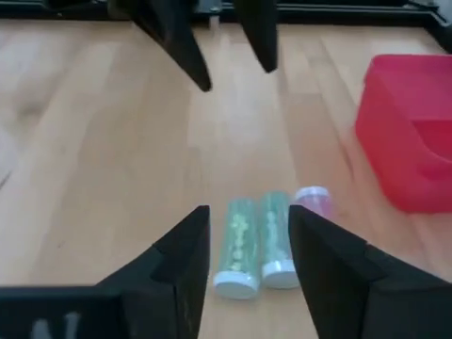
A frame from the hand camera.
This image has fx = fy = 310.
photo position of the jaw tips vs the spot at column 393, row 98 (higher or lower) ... lower
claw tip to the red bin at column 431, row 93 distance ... 27.5cm
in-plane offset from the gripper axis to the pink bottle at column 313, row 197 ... right 5.0cm; down 3.9cm
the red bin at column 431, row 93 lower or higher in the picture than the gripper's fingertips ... higher
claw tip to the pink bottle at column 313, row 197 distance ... 11.9cm
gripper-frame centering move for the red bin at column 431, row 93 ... right 18.5cm; up 2.2cm
